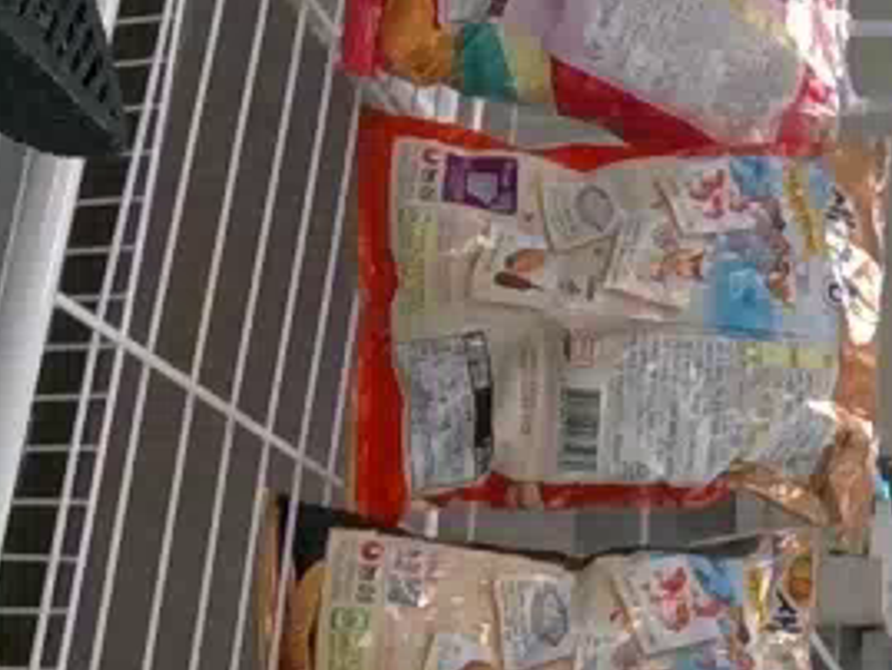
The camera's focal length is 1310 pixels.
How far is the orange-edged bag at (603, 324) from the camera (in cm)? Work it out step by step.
Physical span: about 20.0 cm
Edges: (363, 314), (876, 337)
Span in pixels = sqrt((876 - 363)^2 + (337 - 314)^2) = 514 px
Depth = focal length * physical span / span in pixels = 1310 * 20.0 / 514 = 51.0 cm
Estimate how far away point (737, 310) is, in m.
0.50
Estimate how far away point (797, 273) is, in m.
0.51
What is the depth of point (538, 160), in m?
0.52
